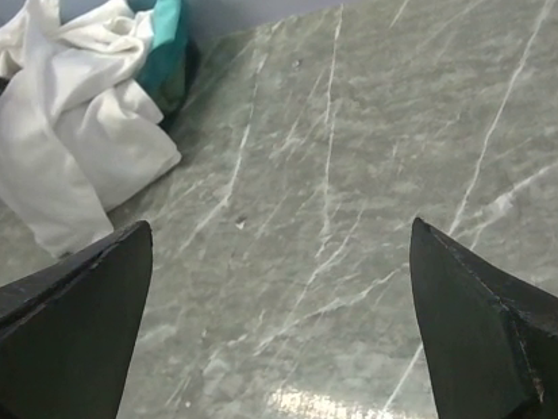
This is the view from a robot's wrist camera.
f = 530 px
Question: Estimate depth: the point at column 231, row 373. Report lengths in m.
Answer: 0.421 m from the camera.

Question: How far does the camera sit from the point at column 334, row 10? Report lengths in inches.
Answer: I'd say 23.5 in.

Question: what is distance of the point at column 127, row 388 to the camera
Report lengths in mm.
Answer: Maybe 472 mm.

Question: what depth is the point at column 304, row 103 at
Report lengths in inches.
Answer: It's about 21.2 in away.

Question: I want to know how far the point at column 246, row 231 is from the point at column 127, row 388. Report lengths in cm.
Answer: About 16.8 cm.

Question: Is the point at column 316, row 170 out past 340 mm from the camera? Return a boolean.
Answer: true

